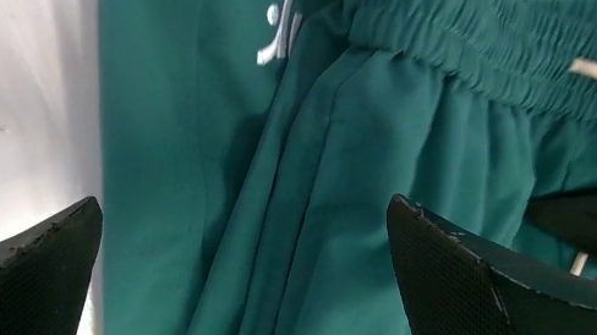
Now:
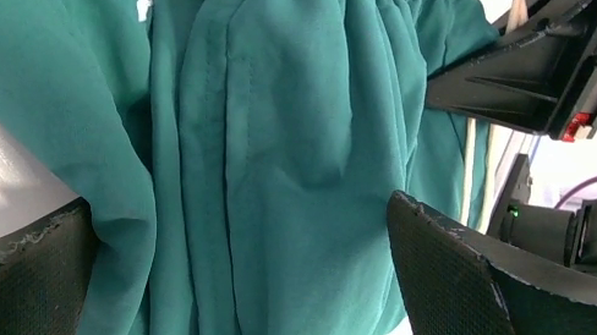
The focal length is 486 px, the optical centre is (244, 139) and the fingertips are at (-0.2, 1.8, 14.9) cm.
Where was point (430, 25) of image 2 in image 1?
[553, 145]
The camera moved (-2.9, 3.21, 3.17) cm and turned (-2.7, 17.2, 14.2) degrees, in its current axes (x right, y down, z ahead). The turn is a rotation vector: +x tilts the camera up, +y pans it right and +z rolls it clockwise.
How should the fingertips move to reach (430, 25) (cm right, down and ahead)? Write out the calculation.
Same point in image 1: (553, 145)
Lens distortion: small
With the camera's turn undone = (553, 145) rotated by (2.7, -17.2, -14.2) degrees = (369, 73)
Parallax in x = 369 - 430 = -61 px
Pixels from centre = 369 - 244 = 125 px
Depth = (focal length · move right - pixels from centre · move ahead) / parallax = (486 · (-2.9) - 125 · 3.17) / (-61) = (-1409.4 - 396.25) / (-61) = -1805.65 / (-61) = 29.6 cm
Right of the camera = (x - centre x) · depth / focal length = (430 - 244) · 29.6 / 486 = 11.3 cm
Down from the camera = (y - centre y) · depth / focal length = (25 - 139) · 29.6 / 486 = -6.9 cm
From the fingertips = (right, down, depth) - fingertips = (11.3, -6.9, 29.6) - (-0.2, 1.8, 14.9) = (11.5, -8.7, 14.7) cm
If I closed now, would that point be between the fingertips? no
